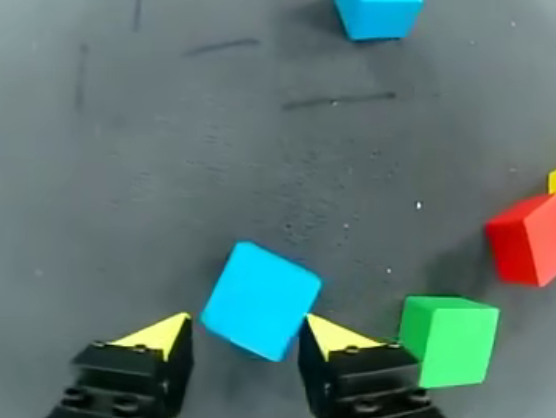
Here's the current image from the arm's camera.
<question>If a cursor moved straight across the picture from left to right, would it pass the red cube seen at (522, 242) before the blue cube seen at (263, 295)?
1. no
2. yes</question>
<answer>1</answer>
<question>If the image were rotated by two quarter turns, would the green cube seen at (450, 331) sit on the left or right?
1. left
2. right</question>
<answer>1</answer>
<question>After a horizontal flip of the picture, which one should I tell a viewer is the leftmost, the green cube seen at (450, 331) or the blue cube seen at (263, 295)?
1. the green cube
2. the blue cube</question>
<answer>1</answer>
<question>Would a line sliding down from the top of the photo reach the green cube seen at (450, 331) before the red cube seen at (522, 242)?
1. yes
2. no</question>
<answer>2</answer>
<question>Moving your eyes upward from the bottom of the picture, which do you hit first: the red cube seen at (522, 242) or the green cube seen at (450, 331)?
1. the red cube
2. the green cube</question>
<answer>2</answer>
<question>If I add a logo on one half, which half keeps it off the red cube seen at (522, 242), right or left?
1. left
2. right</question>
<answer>1</answer>
